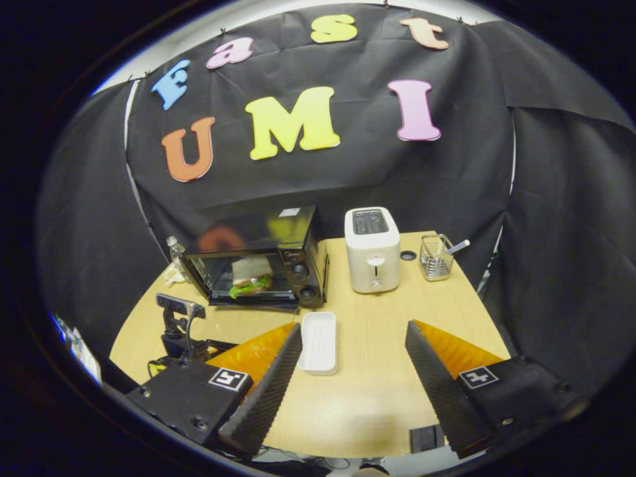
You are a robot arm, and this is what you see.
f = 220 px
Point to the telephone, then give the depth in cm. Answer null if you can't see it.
null
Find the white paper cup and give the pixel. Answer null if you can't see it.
null
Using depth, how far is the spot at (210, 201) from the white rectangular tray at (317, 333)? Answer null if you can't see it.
80.7 cm.
